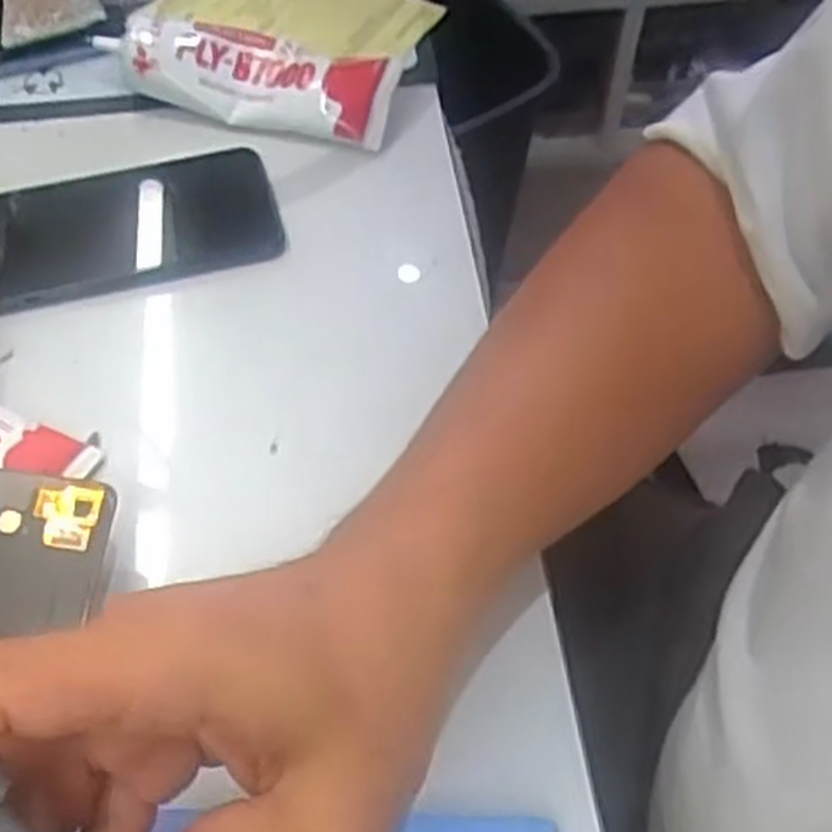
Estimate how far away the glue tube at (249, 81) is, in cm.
54.6
